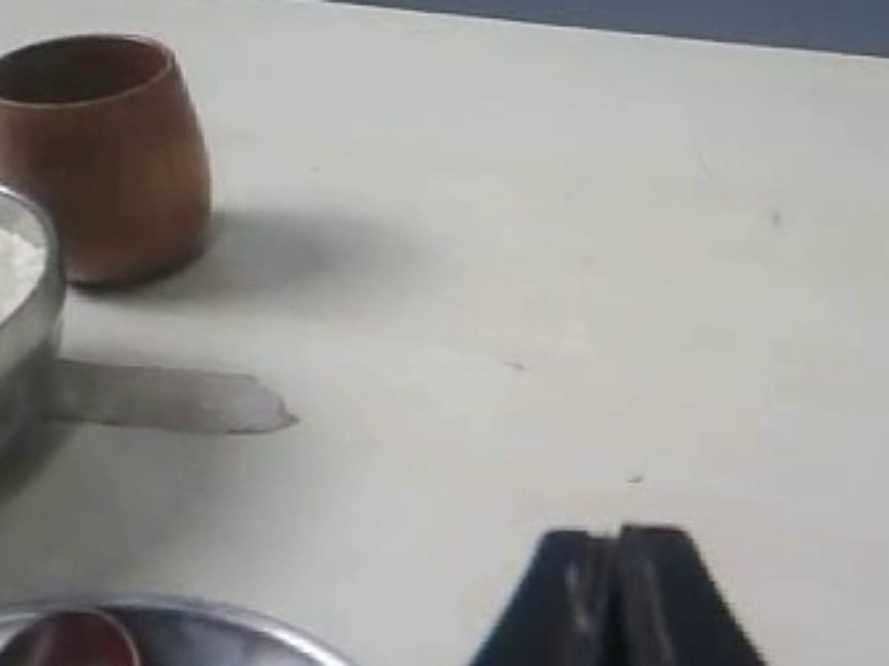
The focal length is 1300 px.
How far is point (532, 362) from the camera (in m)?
0.451
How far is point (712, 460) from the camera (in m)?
0.409
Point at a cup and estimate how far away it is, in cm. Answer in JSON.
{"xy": [88, 115], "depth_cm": 44.4}
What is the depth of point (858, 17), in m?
0.915
